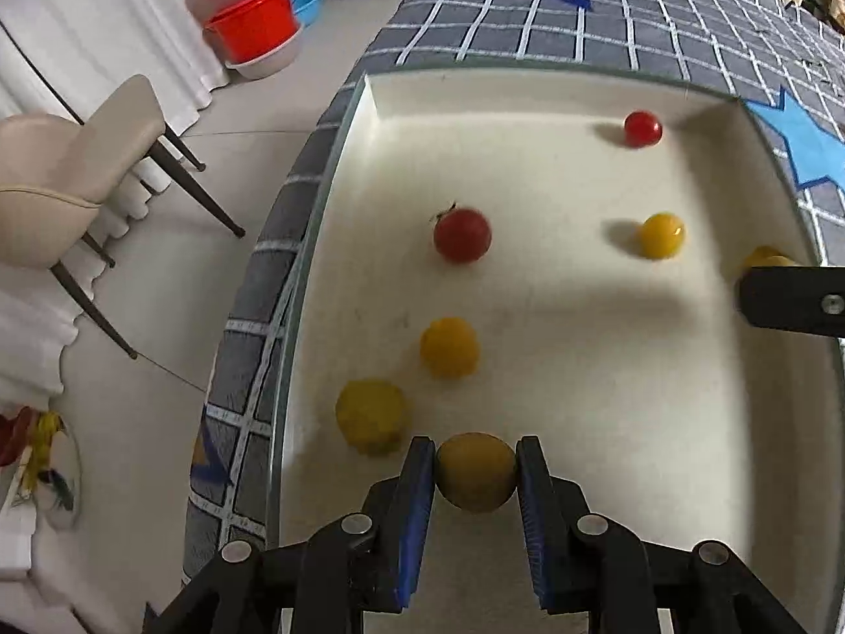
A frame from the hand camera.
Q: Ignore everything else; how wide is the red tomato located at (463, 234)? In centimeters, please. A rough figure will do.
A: ~2 centimeters
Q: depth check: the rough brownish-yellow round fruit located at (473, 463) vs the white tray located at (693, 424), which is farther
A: the white tray
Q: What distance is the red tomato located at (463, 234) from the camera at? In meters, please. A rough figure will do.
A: ~0.15 meters
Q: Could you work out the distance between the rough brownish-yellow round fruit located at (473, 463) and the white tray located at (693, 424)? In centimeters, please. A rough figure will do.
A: ~9 centimeters
